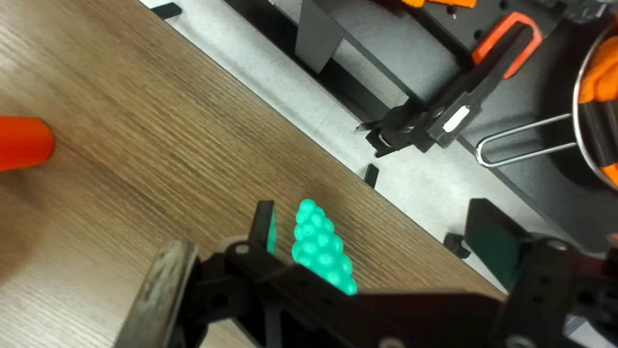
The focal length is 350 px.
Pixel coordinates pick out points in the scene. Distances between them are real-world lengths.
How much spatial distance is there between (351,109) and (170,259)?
80.4 cm

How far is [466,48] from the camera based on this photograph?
0.852 ft

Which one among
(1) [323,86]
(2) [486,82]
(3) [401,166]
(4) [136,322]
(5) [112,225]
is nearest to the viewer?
(4) [136,322]

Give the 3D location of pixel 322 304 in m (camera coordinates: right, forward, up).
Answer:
(0.003, 0.083, -0.030)

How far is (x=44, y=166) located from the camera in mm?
256

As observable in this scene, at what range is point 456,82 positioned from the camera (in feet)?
0.873

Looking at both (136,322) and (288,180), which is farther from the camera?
(288,180)

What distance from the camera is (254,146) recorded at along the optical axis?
0.261 m

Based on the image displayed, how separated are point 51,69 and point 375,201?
0.250m

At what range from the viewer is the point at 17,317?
27.0 cm

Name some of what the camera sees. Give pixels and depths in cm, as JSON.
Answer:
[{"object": "grapes", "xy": [318, 242], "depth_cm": 22.9}]

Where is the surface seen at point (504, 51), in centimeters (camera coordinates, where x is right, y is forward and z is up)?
(13.0, 23.8, 8.3)

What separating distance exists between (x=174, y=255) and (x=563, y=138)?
0.294 metres

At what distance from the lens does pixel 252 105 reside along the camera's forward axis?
257 millimetres

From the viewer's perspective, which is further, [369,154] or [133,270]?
[369,154]

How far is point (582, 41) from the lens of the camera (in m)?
0.265

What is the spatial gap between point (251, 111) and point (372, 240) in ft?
0.439

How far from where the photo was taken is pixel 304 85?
928 millimetres
